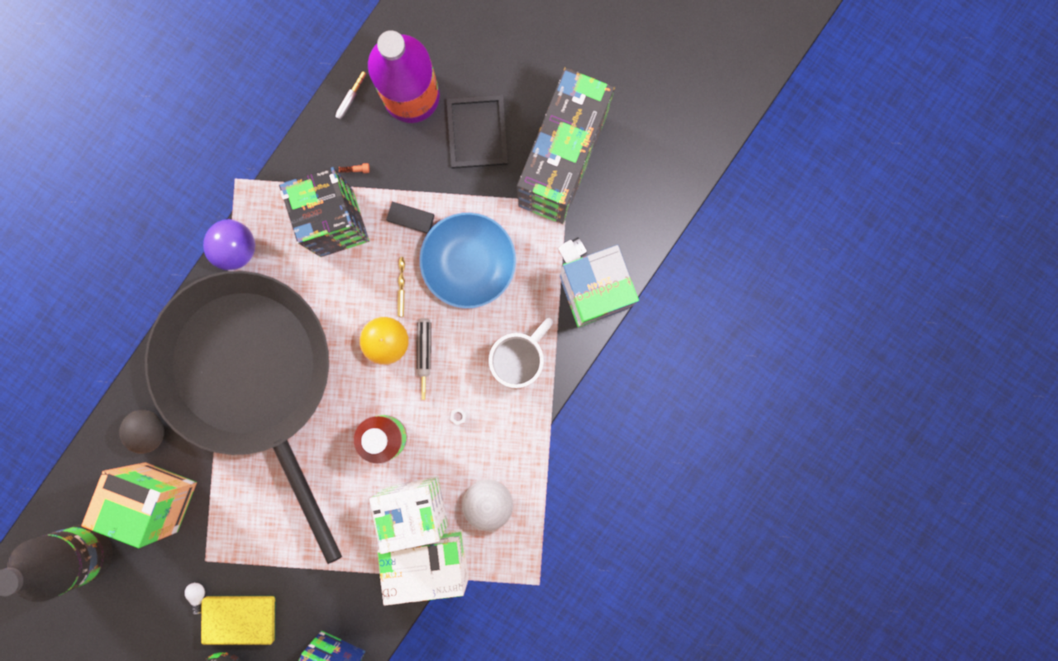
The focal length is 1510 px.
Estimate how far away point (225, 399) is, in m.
1.995
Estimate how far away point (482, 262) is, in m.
2.002
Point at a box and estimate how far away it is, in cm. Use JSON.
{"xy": [324, 212], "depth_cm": 180.2}
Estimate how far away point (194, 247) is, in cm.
264.9
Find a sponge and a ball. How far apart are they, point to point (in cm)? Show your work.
Sponge: at (238, 620), depth ~ 195.9 cm
Ball: at (488, 505), depth ~ 192.8 cm
Offset in the image plane ~ 36.0 cm
Depth offset = 195.9 - 192.8 = 3.1 cm
Total distance = sqrt(offset in the image plane**2 + depth offset**2) = sqrt(36.0**2 + 3.1**2) = 36.1 cm
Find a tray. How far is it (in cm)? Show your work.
Location: (477, 131)
Opposite edges: (474, 96), (479, 166)
Size in the image = sqrt((479 - 474)**2 + (166 - 96)**2) = 70 px
Physical size ~ 9.3 cm
Distance = focal length * physical size / size in the image = 1510 * 9.3 / 70 = 200.6 cm
